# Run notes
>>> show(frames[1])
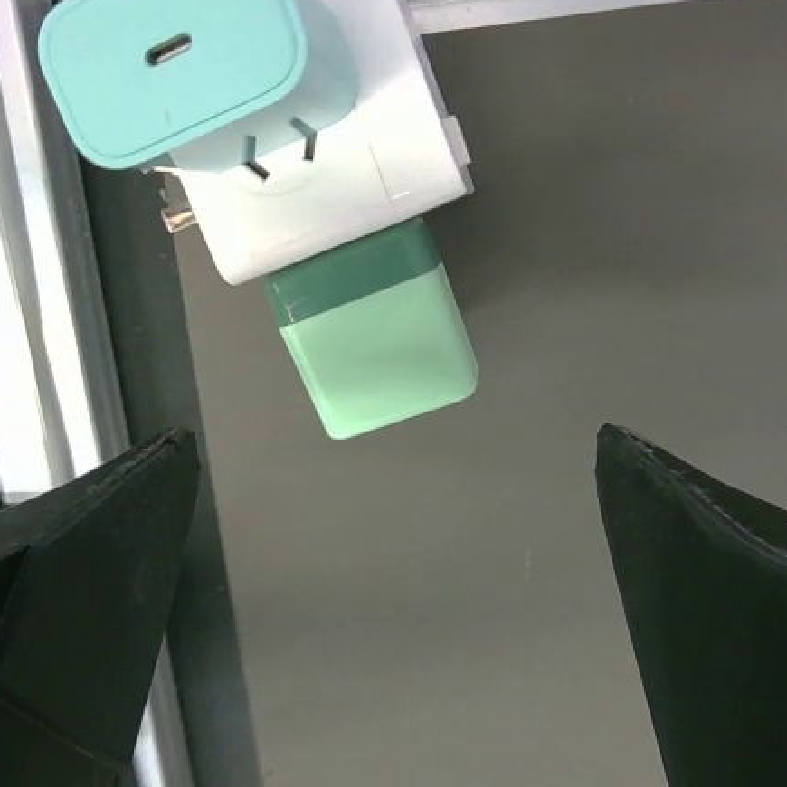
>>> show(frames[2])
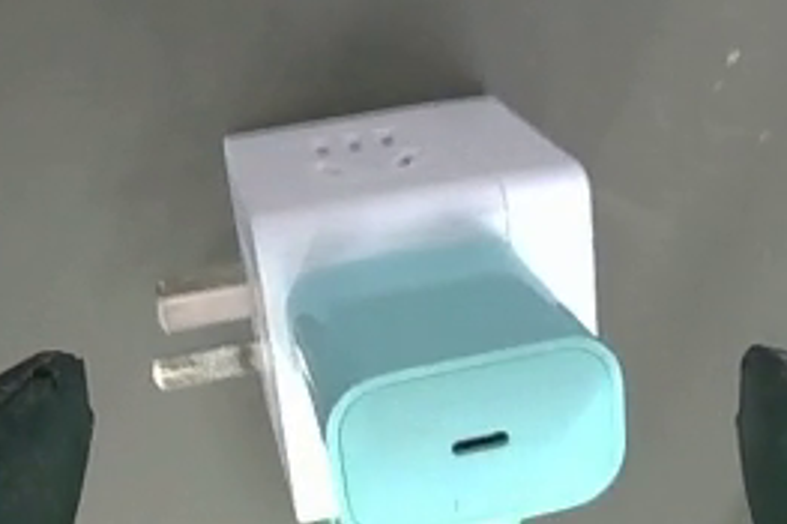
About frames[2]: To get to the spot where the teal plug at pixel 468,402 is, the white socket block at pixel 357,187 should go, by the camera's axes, 0.6 inches to the right, 1.2 inches down and 1.5 inches back.
